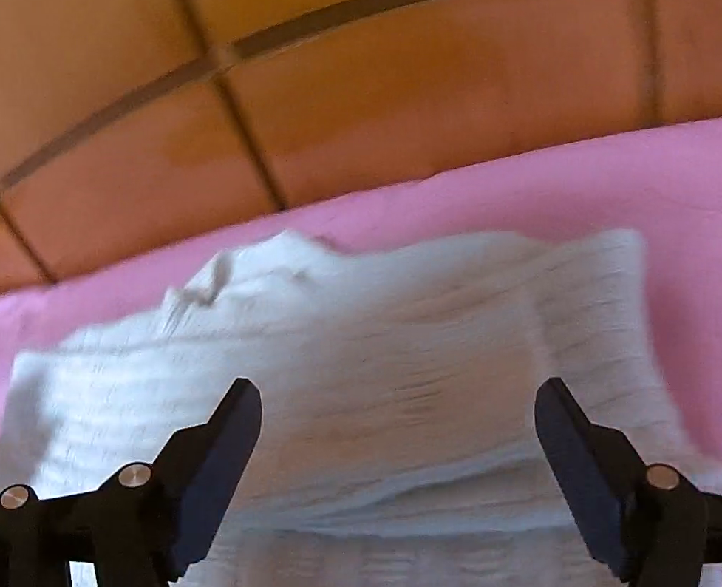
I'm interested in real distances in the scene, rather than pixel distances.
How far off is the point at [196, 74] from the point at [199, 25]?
~1.8 in

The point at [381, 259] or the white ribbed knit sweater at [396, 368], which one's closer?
the white ribbed knit sweater at [396, 368]

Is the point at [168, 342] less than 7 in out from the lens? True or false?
false

